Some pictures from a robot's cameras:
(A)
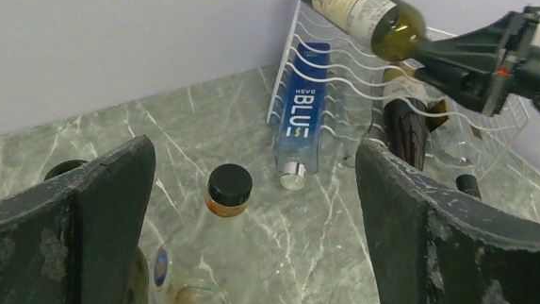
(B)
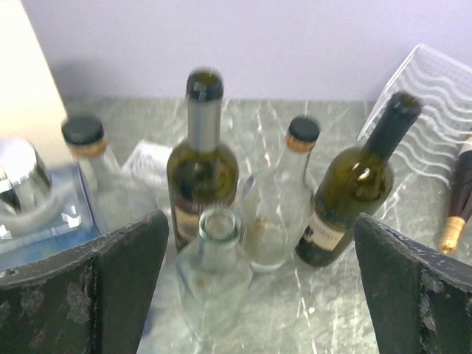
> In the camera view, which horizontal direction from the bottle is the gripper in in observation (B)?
Left
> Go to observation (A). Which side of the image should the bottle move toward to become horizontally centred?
Left
